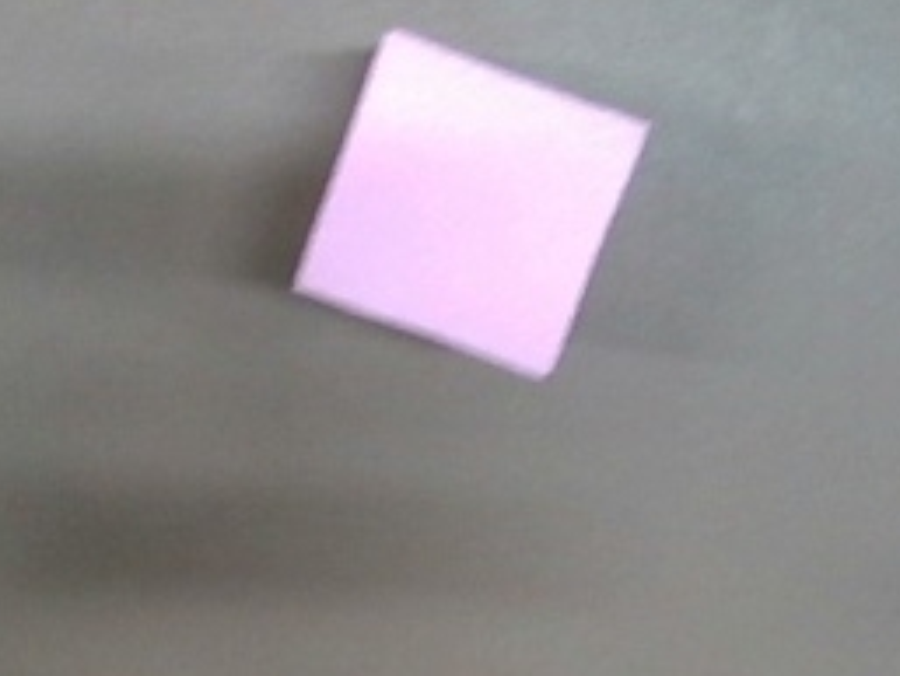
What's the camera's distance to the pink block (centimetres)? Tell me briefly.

30.1cm or so.

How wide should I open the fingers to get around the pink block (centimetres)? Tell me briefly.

roughly 6.1cm

